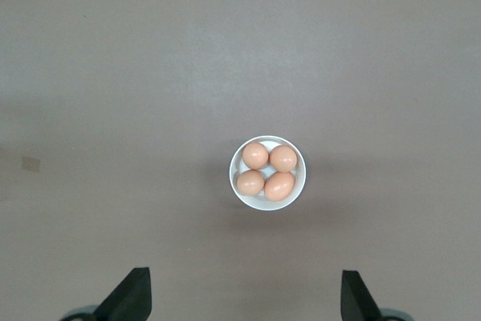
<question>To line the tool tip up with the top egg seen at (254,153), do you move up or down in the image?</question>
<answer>up</answer>
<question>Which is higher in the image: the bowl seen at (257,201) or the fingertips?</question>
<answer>the bowl seen at (257,201)</answer>
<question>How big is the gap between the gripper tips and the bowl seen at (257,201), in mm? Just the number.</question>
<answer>362</answer>
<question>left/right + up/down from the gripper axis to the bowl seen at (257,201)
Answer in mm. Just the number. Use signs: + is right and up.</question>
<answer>[-6, -51]</answer>
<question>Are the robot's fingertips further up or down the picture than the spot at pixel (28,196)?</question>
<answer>down</answer>
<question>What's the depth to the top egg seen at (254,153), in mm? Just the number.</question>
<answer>498</answer>
